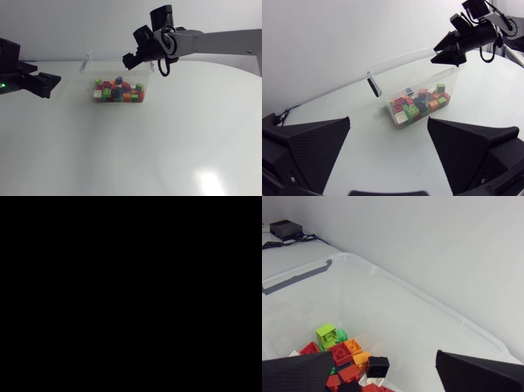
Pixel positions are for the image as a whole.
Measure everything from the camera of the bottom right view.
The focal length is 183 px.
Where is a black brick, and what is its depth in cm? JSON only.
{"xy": [377, 365], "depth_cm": 26.7}
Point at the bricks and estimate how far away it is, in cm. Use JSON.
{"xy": [354, 385], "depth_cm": 25.6}
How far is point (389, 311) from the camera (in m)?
0.253
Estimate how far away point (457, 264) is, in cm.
42.9
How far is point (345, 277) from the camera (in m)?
0.290
